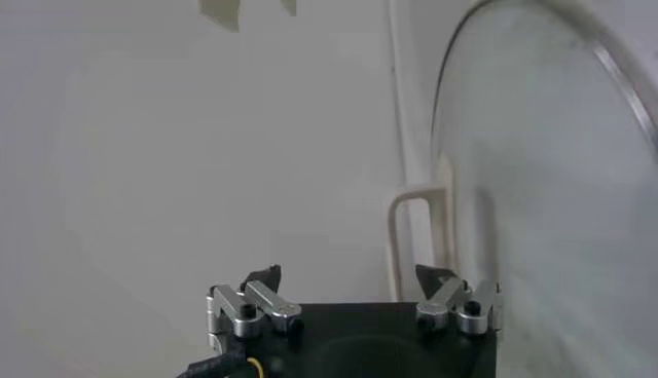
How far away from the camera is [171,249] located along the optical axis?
2.168 ft

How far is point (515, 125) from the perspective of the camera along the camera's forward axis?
7.02 inches

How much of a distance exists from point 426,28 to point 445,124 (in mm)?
116

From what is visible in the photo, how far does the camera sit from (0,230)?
65.5 centimetres

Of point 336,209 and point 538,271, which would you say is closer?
point 538,271

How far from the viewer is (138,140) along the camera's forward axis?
2.022ft

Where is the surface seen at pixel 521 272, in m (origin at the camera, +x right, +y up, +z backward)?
(0.108, -0.046, -0.191)

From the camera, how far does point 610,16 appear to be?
112 millimetres

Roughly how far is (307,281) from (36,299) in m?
0.560

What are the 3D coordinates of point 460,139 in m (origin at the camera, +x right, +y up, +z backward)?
(0.100, 0.042, -0.265)

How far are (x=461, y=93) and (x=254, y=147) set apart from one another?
17.11 inches

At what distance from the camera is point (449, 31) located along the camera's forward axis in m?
0.278

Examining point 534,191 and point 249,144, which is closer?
point 534,191

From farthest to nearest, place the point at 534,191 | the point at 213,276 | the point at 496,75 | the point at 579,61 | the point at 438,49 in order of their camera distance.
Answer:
the point at 213,276 > the point at 438,49 > the point at 496,75 > the point at 534,191 > the point at 579,61

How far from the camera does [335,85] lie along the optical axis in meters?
0.585

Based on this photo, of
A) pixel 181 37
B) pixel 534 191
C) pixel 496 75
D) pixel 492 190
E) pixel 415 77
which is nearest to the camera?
pixel 534 191

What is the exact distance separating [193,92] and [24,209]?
411 millimetres

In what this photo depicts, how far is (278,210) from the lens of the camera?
2.089ft

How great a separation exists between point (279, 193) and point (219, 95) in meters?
0.204

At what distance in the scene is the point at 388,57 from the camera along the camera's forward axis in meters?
0.570

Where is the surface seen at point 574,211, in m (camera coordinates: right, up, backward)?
(0.101, -0.008, -0.139)

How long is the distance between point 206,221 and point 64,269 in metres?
0.315

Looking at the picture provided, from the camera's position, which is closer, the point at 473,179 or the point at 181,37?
the point at 473,179
